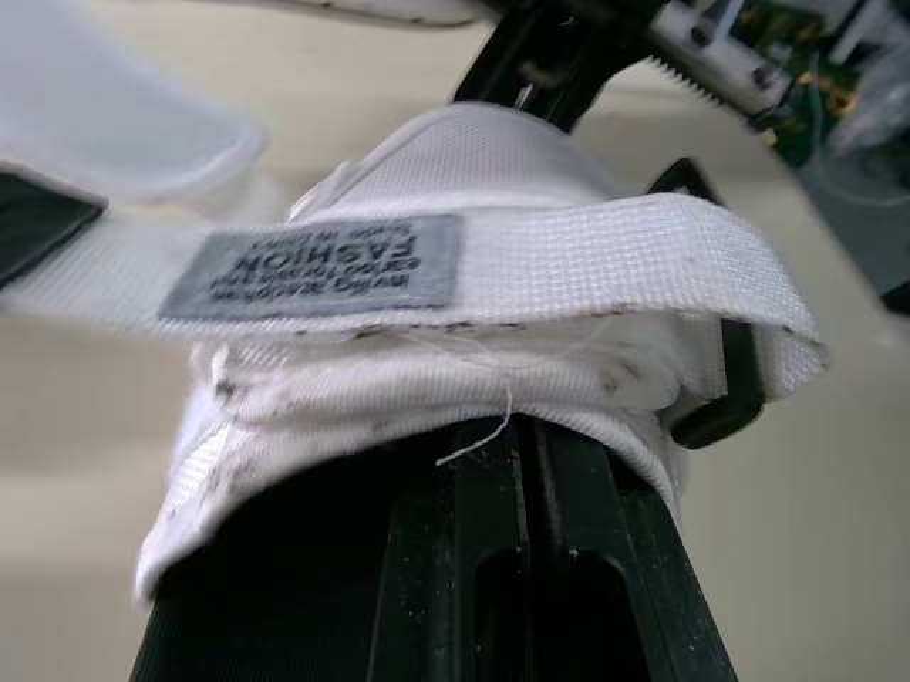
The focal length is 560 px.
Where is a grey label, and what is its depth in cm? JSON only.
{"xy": [320, 270], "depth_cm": 6.7}
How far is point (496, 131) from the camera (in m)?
0.10
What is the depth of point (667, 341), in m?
0.07
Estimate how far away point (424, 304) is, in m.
0.06
